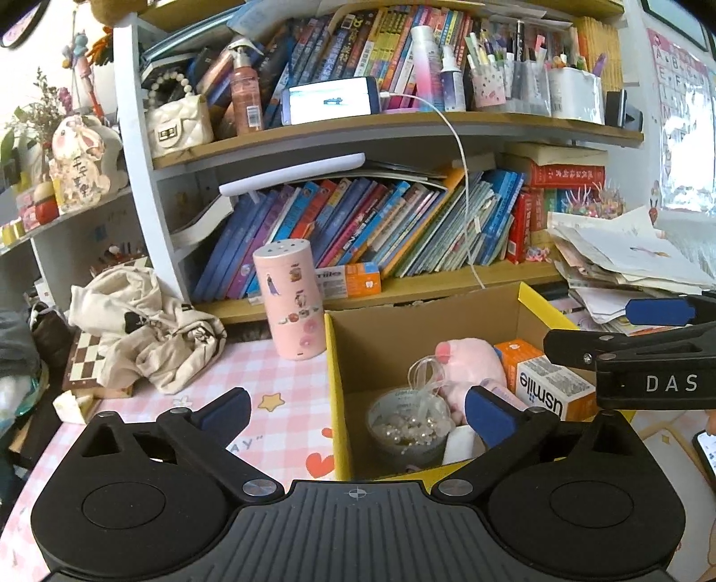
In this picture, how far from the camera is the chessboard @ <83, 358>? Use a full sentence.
The chessboard @ <83, 358> has a depth from the camera of 42.9 cm.
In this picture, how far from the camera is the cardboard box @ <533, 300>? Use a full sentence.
The cardboard box @ <533, 300> has a depth from the camera of 35.0 cm.
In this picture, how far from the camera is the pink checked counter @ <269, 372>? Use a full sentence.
The pink checked counter @ <269, 372> has a depth from the camera of 47.5 cm.
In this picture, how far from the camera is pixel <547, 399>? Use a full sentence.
Pixel <547, 399> has a depth from the camera of 27.3 cm.
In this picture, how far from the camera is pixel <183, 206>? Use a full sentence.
Pixel <183, 206> has a depth from the camera of 58.3 cm.
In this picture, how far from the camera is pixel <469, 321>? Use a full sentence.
Pixel <469, 321> has a depth from the camera of 38.3 cm.
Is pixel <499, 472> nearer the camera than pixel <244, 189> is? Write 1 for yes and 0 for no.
1
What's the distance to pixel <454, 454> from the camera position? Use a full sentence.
The range from the camera to pixel <454, 454> is 26.3 cm.
